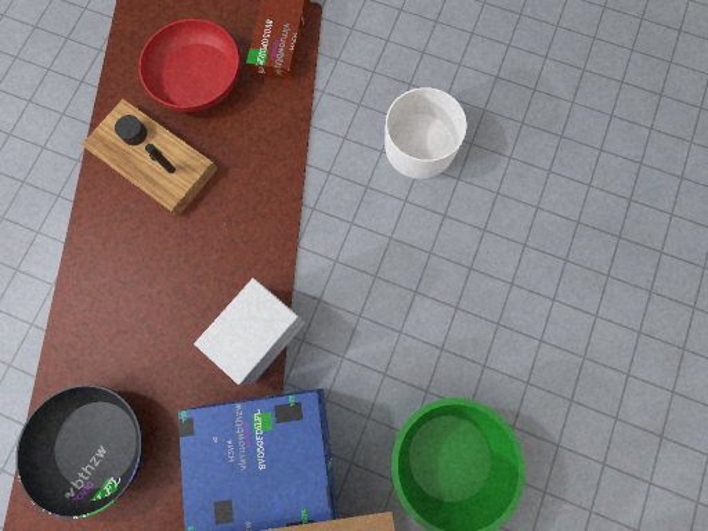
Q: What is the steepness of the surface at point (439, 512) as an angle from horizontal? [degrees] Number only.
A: 68
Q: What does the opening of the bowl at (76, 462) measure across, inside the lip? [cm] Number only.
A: 9.2
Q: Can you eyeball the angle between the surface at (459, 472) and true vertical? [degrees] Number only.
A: 90
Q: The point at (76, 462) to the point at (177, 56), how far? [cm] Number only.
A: 37.0
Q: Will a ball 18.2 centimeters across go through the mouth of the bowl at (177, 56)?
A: No
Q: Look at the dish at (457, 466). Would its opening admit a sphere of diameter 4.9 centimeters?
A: Yes
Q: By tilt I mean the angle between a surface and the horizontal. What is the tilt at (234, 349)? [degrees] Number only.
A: 0
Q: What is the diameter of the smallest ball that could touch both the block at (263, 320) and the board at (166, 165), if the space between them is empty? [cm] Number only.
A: 10.5
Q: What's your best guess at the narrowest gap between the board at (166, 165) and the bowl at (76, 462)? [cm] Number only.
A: 15.2
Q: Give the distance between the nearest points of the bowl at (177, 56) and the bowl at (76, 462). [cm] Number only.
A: 24.4
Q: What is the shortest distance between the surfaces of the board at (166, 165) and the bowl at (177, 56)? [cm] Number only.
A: 1.6
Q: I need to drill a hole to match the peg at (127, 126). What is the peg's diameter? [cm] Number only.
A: 2.3
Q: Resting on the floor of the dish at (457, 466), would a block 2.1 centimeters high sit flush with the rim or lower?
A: Yes
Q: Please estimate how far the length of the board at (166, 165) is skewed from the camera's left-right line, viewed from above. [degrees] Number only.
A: 36
